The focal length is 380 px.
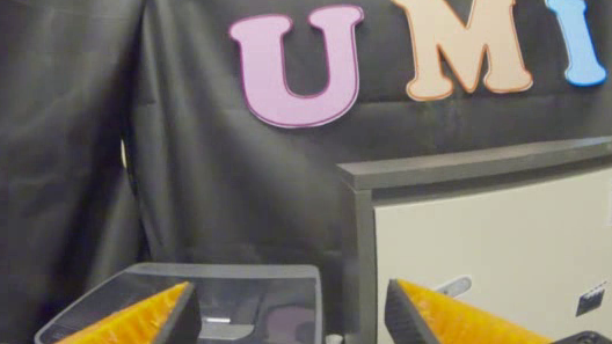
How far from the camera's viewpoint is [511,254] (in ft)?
1.00

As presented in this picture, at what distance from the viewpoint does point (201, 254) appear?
817mm

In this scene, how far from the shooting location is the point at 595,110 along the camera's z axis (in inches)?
27.97

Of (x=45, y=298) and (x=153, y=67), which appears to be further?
(x=153, y=67)

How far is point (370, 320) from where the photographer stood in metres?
0.29

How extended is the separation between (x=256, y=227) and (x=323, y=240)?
5.72 inches

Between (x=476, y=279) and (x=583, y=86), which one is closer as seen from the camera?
(x=476, y=279)

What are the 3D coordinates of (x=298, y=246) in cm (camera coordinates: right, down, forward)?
(-1.5, 18.2, 79.7)

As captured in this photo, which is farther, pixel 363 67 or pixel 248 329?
pixel 363 67

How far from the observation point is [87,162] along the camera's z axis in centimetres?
68.1

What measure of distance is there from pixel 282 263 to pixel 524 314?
561 millimetres

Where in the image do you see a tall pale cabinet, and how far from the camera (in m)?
[518, 244], 0.304 m

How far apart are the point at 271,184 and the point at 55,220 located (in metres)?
0.44

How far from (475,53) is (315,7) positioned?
0.38 m

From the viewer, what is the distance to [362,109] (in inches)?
30.31

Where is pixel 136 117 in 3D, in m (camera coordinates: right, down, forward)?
(-0.378, -0.132, 0.779)

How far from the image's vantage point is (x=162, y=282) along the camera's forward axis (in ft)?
1.93

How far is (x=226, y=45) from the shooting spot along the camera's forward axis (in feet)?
2.53
